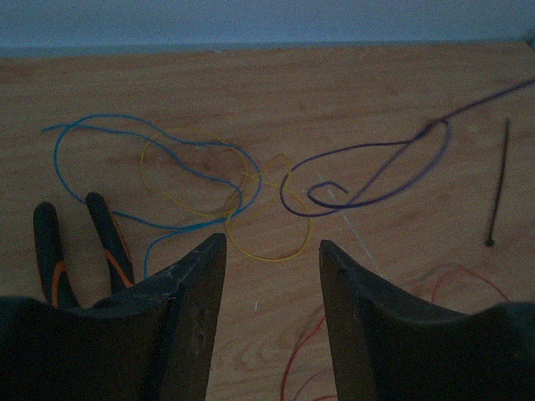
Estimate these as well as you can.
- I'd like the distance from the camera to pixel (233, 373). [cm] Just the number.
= 24.8
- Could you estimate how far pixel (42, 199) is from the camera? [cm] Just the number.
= 26.4
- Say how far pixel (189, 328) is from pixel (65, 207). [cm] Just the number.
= 23.4
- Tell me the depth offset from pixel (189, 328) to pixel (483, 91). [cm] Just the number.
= 42.5
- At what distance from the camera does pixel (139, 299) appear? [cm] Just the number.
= 7.6
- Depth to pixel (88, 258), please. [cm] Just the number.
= 25.4
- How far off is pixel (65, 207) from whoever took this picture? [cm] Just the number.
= 26.6
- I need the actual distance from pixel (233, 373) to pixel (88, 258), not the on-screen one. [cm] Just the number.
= 14.4
